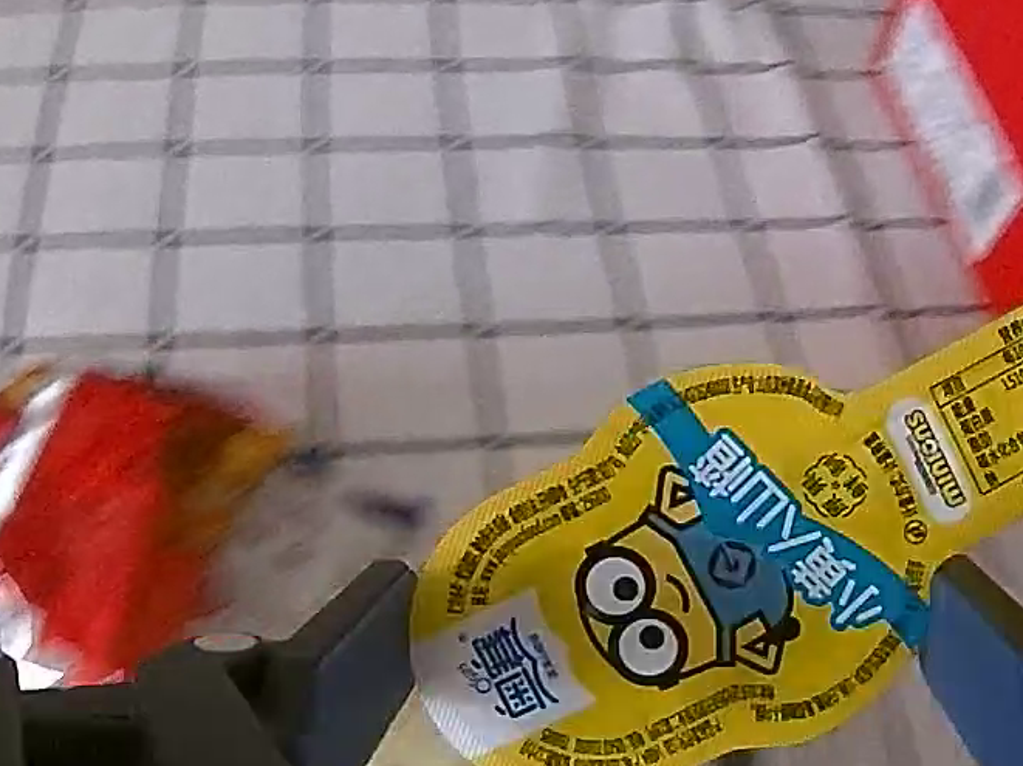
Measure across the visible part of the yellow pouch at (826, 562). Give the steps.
True size ≈ 4.6 cm
Edges: (767, 367), (868, 697)
Size in pixels = √((868 - 767)² + (697 - 367)²) = 345 px
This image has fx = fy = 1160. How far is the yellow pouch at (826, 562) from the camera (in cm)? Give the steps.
Distance from the camera = focal length × true size / size in pixels = 1160 × 4.6 / 345 = 15.5 cm
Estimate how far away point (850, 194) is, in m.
0.41
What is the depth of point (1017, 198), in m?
0.37
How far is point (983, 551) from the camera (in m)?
0.33
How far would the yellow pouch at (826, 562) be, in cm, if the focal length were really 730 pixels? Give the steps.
Distance from the camera = focal length × true size / size in pixels = 730 × 4.6 / 345 = 9.7 cm
